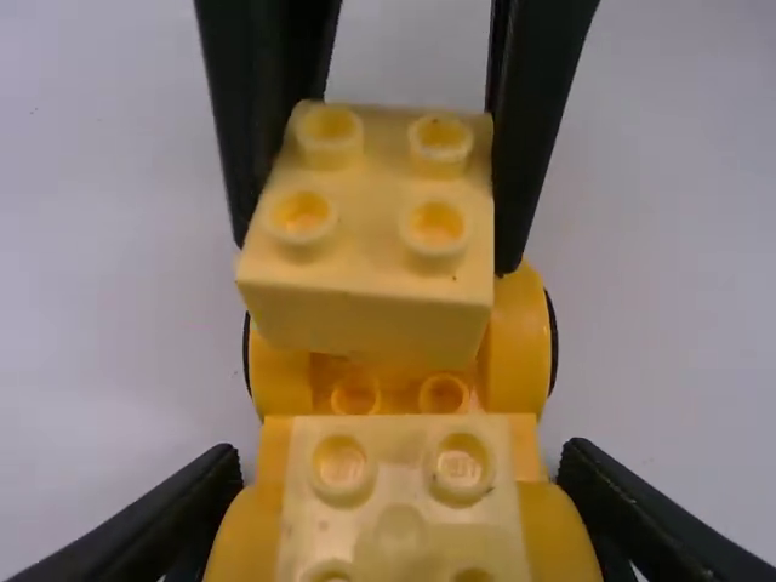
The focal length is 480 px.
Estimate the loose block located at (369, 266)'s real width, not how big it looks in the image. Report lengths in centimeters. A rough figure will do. 3
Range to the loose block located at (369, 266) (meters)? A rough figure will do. 0.06
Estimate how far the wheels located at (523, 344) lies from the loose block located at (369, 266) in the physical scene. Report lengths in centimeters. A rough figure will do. 3
